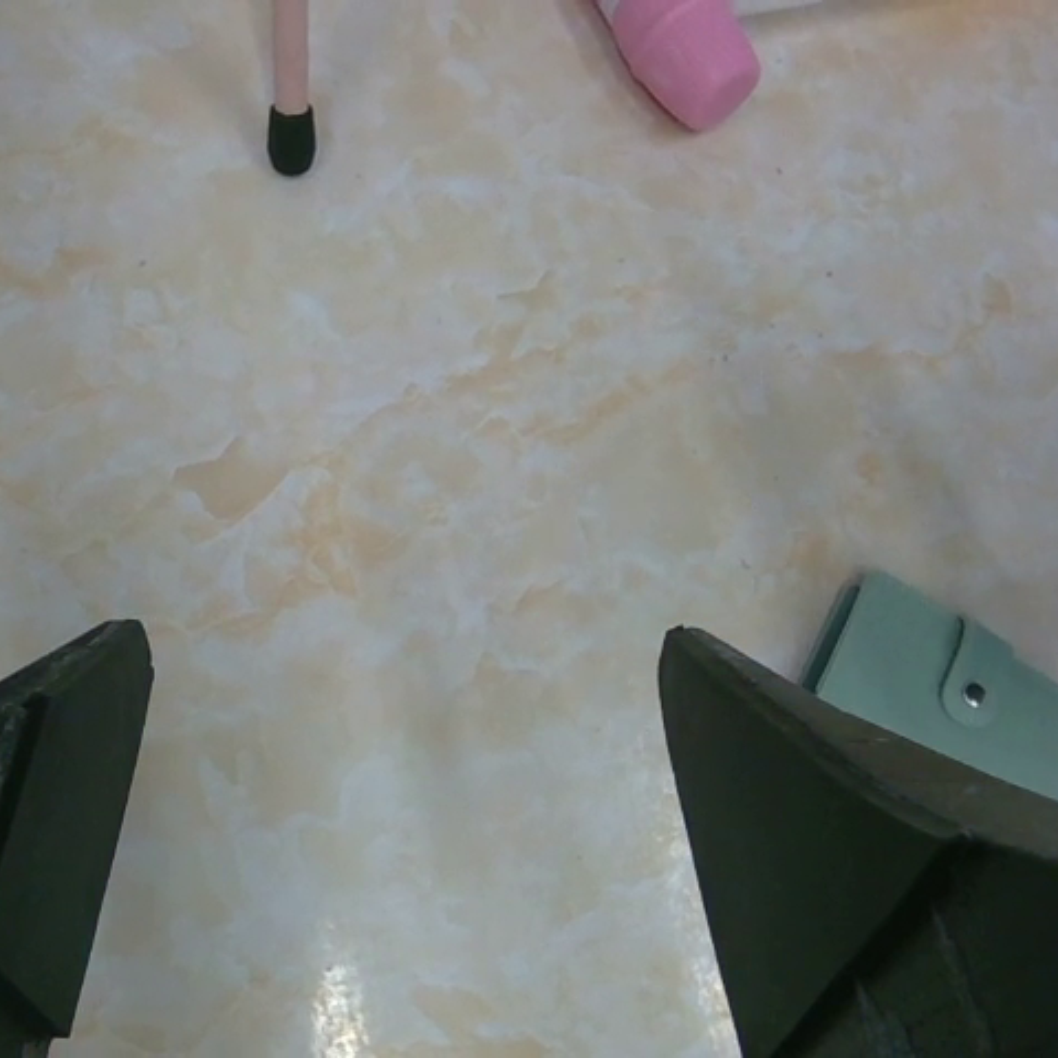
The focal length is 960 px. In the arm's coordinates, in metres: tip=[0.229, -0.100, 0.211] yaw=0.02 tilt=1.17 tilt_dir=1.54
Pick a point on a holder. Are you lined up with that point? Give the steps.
Holder: at (907, 671)
Spot straight below the gripper: (329, 746)
Error right in the picture ≈ 0.216 m
Error up in the picture ≈ 0.029 m
Picture right, in the arm's axes = (cos(yaw), sin(yaw)) = (cos(0.02), sin(0.02)) = (1.000, 0.020)
Picture up, in the arm's axes = (-sin(yaw), cos(yaw)) = (-0.020, 1.000)
Move = error right * picture right + error up * picture up = 0.216 * (1.000, 0.020) + 0.029 * (-0.020, 1.000) = (0.215, 0.033) m
Goal = tip + move = (0.229, -0.100) + (0.215, 0.033) = (0.444, -0.067) m
Length of the move = sqrt(0.215^2 + 0.033^2) = 0.218 m
Lined up (within 0.02 m)? 0.218 >= 0.02, so no
